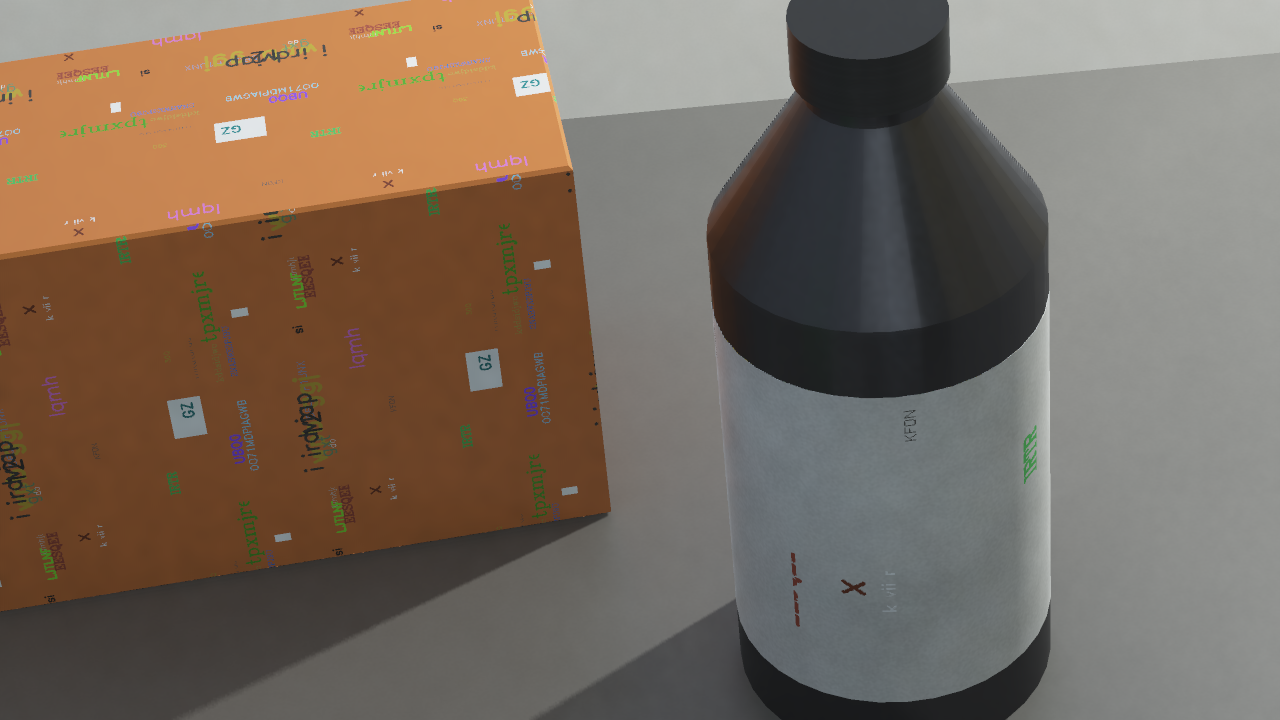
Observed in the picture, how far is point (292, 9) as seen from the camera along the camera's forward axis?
1139mm

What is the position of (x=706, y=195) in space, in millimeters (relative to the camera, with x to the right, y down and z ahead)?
(16, -41, 883)

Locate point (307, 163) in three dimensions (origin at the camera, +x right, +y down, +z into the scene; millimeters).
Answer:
(-69, -41, 742)

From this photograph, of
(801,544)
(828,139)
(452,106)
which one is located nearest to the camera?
(828,139)

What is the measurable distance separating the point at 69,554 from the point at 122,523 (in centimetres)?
1.4

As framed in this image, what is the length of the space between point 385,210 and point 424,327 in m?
0.032

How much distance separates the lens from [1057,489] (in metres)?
0.791

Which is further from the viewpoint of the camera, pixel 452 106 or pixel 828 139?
pixel 452 106

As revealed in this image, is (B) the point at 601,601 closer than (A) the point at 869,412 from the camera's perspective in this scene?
No

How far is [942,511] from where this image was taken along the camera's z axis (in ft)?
2.270

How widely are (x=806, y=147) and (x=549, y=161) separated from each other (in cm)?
8.9

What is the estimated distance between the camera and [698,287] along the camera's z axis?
2.807 feet

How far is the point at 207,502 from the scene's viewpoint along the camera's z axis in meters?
0.775

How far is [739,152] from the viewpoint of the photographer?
896 millimetres

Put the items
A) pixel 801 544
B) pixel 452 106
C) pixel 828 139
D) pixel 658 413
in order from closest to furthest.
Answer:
pixel 828 139
pixel 801 544
pixel 452 106
pixel 658 413

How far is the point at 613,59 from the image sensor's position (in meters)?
1.157

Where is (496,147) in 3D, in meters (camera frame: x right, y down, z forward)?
(-0.030, -0.044, 0.741)

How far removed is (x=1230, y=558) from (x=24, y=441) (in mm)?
260

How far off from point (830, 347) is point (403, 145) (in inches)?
4.86

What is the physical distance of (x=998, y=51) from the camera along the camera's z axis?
1163 mm

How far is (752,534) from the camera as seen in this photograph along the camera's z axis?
0.715m

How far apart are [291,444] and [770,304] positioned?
145 millimetres

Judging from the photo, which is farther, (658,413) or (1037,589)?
(658,413)
